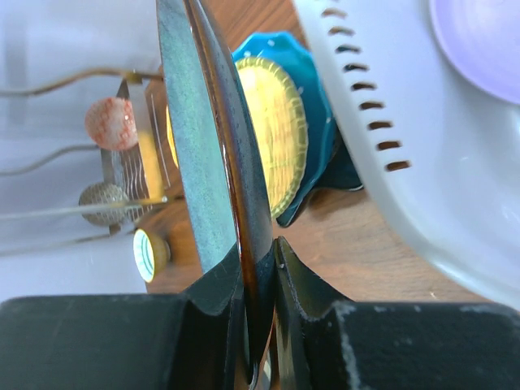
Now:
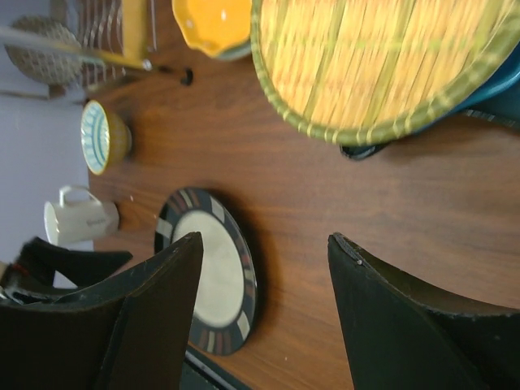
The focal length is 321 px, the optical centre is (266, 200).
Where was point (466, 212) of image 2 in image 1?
[360, 241]
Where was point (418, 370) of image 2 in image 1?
on the gripper
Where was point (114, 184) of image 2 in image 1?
[164, 287]
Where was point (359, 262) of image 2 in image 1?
on the gripper
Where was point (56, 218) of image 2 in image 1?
hidden
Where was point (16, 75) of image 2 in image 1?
[87, 225]
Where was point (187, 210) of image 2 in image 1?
hidden
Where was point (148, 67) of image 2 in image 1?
[165, 200]
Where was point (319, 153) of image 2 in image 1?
[278, 227]
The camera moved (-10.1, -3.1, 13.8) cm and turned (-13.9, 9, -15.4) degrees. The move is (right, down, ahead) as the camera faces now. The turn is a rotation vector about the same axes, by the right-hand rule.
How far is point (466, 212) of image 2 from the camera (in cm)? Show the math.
In image 1: (360, 241)
Lens distortion: small
With the camera's turn undone = (360, 241) rotated by (13.9, -9, 15.4) degrees = (304, 179)
Shift in x = 304 - 466 = -162 px
Pixels from centre = 304 - 266 = 38 px
Depth = (focal length * move right - pixels from centre * move ahead) / shift = (321 * (-10.1) - 38 * 13.8) / (-162) = (-3242.1 - 524.4) / (-162) = -3766.5 / (-162) = 23.2 cm
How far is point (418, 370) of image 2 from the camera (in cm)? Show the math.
In image 1: it moves with the camera, so can't triangulate
Depth ≈ 6.2 cm
